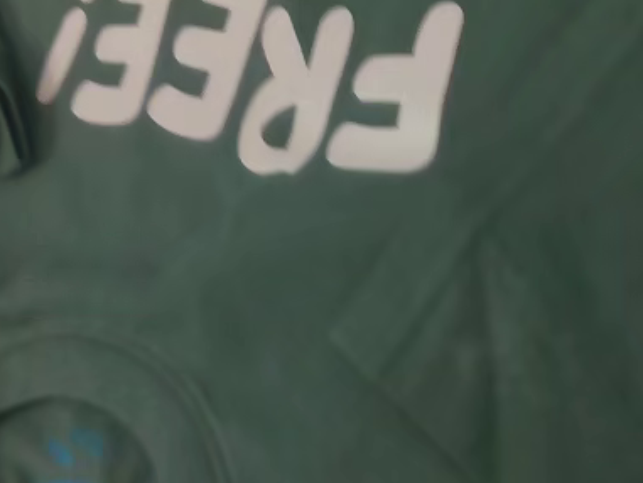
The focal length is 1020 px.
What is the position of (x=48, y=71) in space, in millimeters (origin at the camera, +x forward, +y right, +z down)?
(380, -98, -60)

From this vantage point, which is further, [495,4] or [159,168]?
[159,168]

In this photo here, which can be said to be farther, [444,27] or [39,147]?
[39,147]

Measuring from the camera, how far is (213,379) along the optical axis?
0.974 feet

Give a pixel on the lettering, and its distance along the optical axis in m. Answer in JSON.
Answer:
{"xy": [307, 95], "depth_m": 0.297}

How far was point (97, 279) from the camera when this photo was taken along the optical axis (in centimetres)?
33.8

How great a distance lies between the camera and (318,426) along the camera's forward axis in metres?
0.269

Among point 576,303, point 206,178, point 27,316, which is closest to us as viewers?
point 576,303

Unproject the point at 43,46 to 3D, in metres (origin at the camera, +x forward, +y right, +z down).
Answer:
(0.385, -0.100, -0.070)

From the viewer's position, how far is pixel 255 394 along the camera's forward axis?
0.285m

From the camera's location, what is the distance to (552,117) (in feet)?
0.803

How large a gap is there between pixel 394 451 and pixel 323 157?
8.6cm

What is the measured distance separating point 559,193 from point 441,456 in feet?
0.227

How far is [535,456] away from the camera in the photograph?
8.97 inches

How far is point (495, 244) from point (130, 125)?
0.148m

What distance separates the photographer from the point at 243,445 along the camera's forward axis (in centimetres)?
28.4

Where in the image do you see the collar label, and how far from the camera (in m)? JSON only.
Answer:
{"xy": [61, 480], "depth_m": 0.337}

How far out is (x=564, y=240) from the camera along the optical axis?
0.235 metres

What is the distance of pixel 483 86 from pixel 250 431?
11.3 cm
